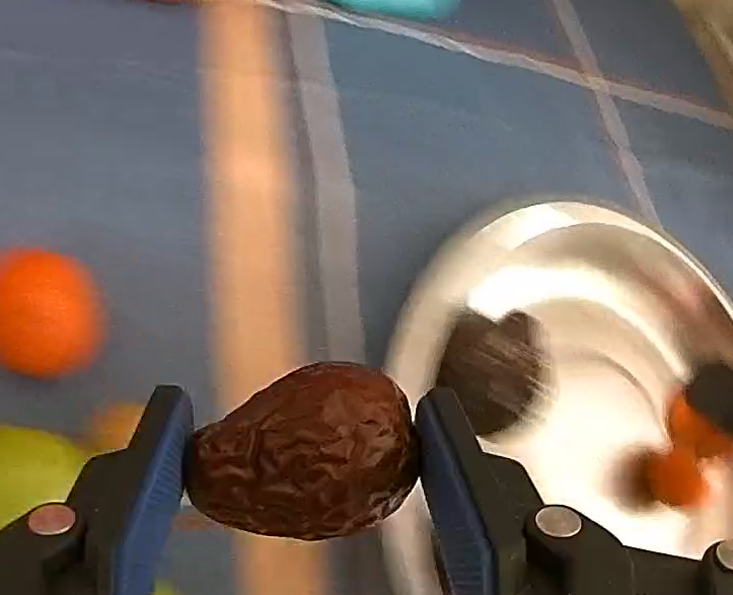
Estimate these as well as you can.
> Need depth of the spot at pixel (232,122) from the camera.
Roughly 9.2 in.
> Need depth of the spot at pixel (242,482) from the camera.
Roughly 4.1 in.
> Need depth of the spot at pixel (28,271) from the camera.
Roughly 6.2 in.
> Need depth of the spot at pixel (124,367) from the camera.
Roughly 7.5 in.
